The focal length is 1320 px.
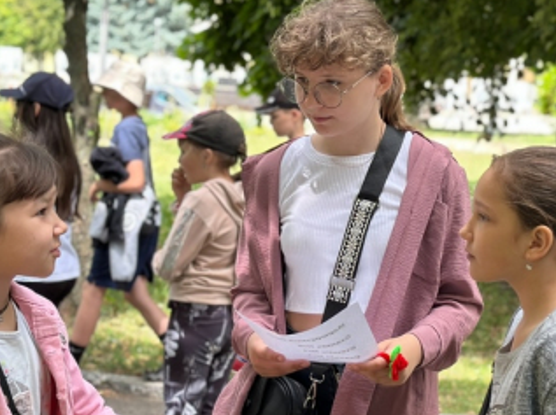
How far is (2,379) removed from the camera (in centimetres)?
263

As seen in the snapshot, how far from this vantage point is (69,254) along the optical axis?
6261mm

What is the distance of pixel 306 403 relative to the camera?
3038mm

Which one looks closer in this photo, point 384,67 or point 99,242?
point 384,67

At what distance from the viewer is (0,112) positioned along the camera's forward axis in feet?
107

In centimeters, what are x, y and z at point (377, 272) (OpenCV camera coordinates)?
(23, 15, 308)

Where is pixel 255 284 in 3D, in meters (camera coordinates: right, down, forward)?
(-0.06, 0.19, 3.25)

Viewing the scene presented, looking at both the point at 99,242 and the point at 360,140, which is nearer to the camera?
the point at 360,140

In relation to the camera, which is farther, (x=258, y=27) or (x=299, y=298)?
(x=258, y=27)

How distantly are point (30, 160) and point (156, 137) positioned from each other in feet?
121

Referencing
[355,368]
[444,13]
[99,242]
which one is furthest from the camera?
[444,13]

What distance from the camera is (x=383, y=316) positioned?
305 centimetres

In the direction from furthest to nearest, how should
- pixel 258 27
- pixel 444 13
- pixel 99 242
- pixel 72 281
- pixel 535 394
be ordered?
pixel 258 27 → pixel 444 13 → pixel 99 242 → pixel 72 281 → pixel 535 394

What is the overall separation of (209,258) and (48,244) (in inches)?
129

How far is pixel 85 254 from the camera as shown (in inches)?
390

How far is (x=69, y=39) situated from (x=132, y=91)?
220 centimetres

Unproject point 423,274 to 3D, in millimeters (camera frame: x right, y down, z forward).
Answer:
(347, 159, 3137)

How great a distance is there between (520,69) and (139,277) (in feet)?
20.9

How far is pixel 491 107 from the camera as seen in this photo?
42.8 ft

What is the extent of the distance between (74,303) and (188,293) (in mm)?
4358

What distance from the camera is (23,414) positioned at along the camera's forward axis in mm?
2747

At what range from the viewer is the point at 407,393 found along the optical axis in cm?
307

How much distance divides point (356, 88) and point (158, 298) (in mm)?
9957
